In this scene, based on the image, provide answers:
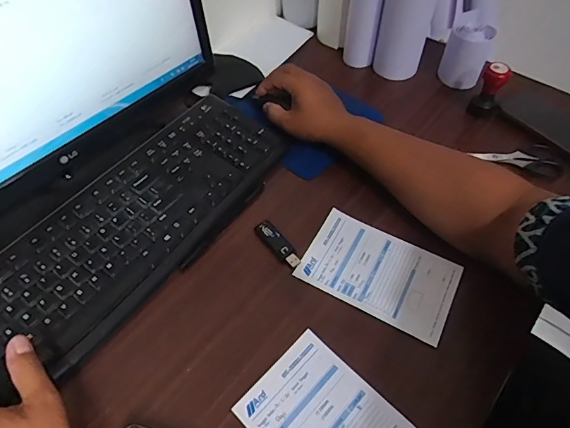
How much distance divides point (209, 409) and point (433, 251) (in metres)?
0.30

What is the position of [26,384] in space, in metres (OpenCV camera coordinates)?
(-0.208, 0.137, 0.335)

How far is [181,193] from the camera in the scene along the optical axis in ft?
1.66

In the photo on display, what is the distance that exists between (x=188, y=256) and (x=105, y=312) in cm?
10.2

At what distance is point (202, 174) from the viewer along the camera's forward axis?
525 mm

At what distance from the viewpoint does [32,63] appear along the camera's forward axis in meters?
0.39

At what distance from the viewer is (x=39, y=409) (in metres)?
0.33

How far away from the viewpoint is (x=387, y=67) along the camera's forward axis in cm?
123.5

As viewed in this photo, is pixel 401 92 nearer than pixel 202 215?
No

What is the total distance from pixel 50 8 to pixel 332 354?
42.1cm

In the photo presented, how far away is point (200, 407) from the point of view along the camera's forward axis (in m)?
0.38

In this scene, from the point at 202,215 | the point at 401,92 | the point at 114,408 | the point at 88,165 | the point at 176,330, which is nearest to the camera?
the point at 114,408

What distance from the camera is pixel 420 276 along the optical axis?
0.47m

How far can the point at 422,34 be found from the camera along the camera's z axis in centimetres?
107.5

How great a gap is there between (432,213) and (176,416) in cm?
34.1

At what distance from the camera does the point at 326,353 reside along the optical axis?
41.4 centimetres

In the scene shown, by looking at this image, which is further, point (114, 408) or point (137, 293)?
point (137, 293)

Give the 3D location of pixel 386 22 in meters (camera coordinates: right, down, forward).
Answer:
(0.262, -0.490, 1.070)

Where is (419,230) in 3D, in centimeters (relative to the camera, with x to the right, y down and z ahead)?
(16.3, 2.0, 50.6)

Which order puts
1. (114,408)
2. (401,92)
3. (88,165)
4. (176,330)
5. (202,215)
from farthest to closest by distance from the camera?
1. (401,92)
2. (88,165)
3. (202,215)
4. (176,330)
5. (114,408)

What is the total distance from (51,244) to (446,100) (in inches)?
23.01

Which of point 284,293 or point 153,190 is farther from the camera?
point 153,190

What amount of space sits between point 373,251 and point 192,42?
33.6cm
